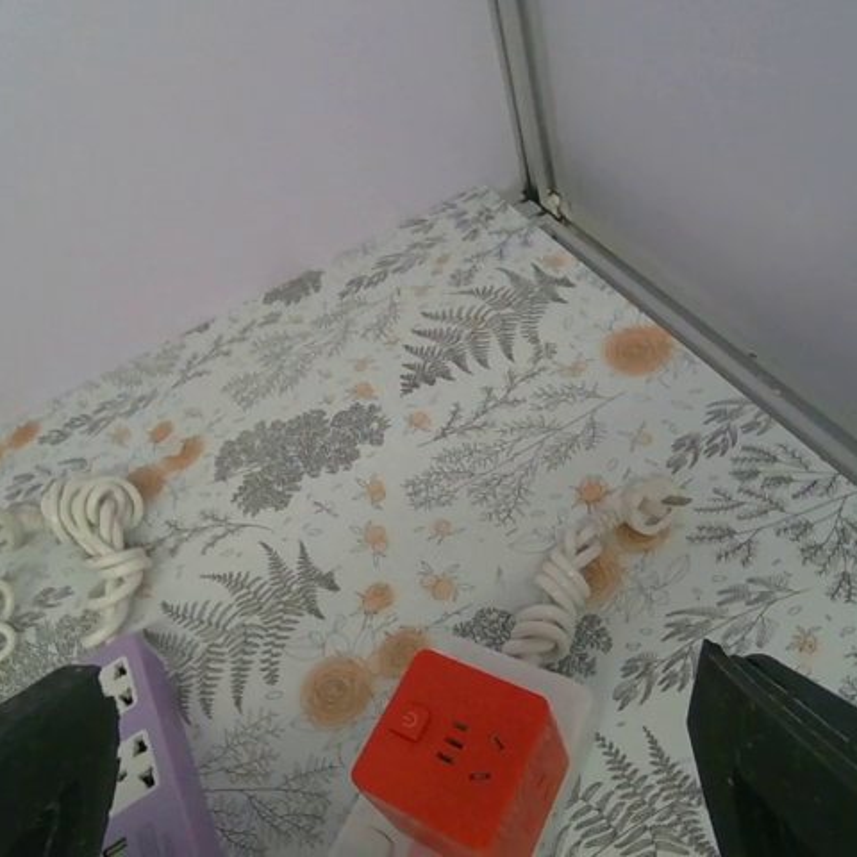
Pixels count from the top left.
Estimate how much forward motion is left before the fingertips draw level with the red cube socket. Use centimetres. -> About 12.6 cm
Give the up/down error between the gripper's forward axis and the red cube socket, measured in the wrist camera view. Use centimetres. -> 15.5 cm down
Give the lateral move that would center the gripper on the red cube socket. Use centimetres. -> 1.5 cm to the right
